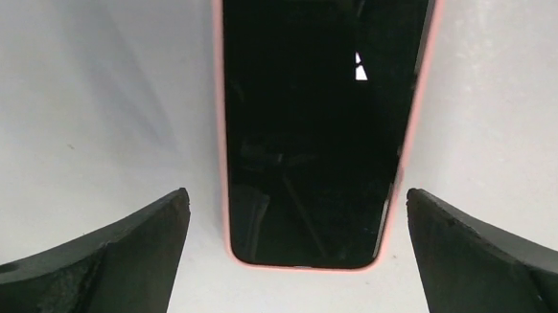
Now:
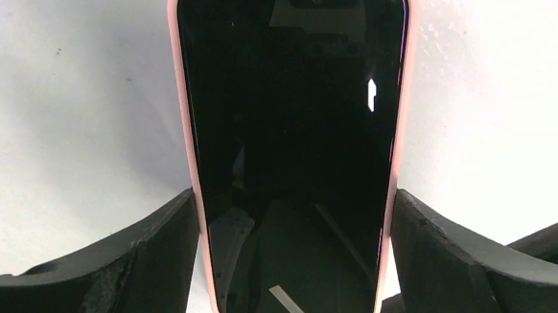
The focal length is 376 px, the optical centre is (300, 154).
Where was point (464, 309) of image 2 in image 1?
on the gripper
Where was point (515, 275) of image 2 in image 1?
on the gripper
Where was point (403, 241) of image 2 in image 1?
on the gripper
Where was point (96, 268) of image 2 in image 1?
on the gripper
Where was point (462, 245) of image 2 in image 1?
on the gripper
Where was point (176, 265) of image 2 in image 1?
on the gripper
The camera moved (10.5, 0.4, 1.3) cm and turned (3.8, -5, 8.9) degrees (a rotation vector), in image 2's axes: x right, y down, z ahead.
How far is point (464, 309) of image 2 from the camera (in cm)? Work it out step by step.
Same point in image 1: it moves with the camera, so can't triangulate
Depth ≈ 8.0 cm
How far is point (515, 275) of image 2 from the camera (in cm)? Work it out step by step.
Same point in image 1: it moves with the camera, so can't triangulate
Depth ≈ 6.4 cm
